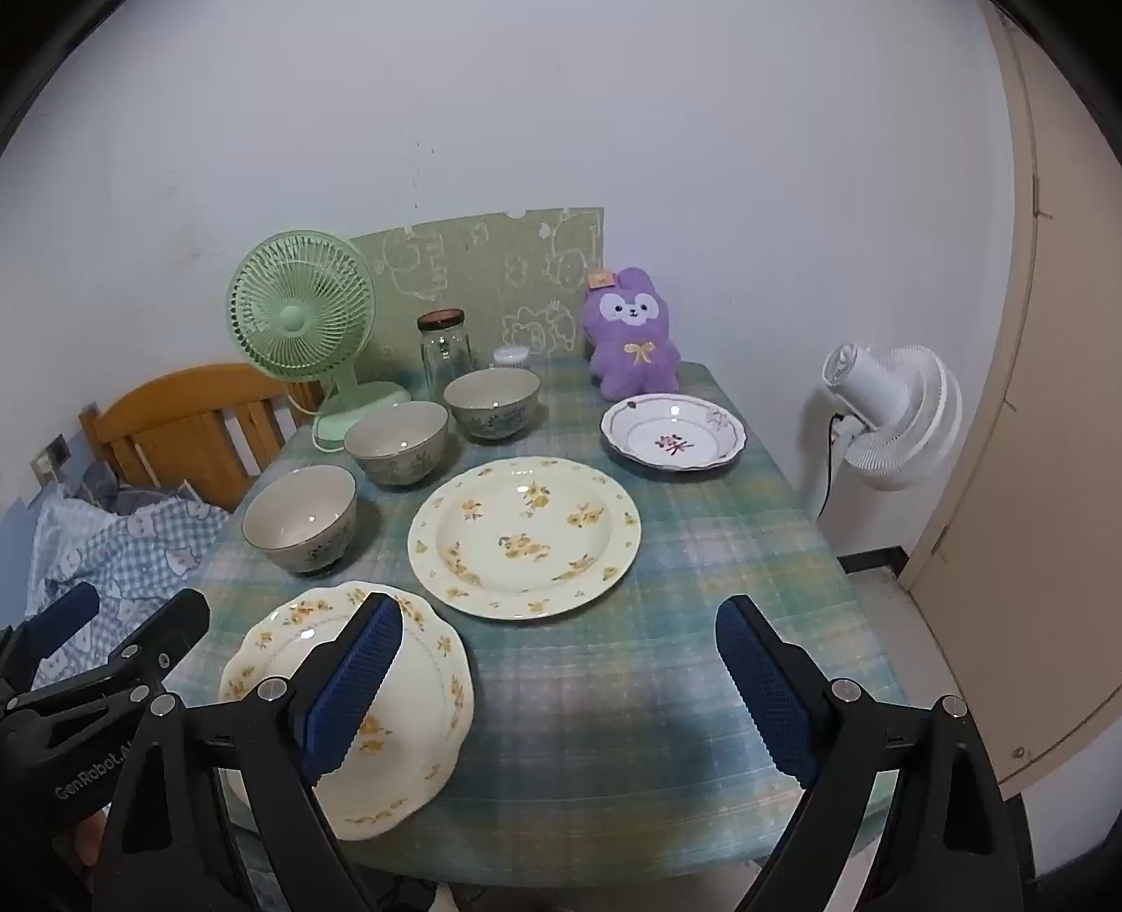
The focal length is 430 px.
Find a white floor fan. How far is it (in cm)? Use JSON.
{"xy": [897, 426], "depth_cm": 56.8}
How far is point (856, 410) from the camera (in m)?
0.610
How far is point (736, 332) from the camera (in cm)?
71.2
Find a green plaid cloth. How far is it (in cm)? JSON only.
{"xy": [613, 758], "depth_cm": 23.6}
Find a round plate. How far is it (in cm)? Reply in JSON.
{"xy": [527, 537], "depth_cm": 40.1}
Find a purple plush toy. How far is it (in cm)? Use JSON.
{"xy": [625, 318], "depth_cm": 59.5}
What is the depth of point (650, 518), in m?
0.419
